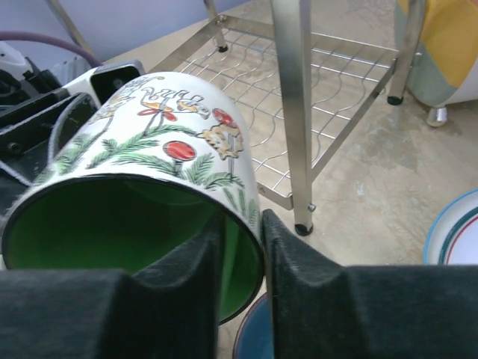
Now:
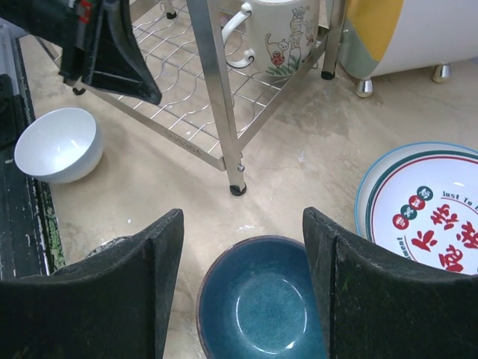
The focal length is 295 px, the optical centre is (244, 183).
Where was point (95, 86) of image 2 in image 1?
moved
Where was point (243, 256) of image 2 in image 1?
hidden
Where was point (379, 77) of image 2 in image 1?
[456, 104]
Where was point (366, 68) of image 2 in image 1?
[440, 95]
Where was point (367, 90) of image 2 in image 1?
[440, 119]
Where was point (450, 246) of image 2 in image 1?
out of view
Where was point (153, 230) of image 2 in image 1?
on the gripper
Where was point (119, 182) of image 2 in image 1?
hidden
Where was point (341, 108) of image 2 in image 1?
[409, 138]
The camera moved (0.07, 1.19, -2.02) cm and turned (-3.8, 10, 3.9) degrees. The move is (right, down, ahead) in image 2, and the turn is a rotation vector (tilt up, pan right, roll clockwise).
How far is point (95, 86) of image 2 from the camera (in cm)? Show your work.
Same point in image 1: it moved, so can't triangulate
Depth by eye ≈ 32.6 cm
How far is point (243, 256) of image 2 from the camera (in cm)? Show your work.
Same point in image 1: hidden, so can't triangulate
Depth by eye ≈ 31.3 cm
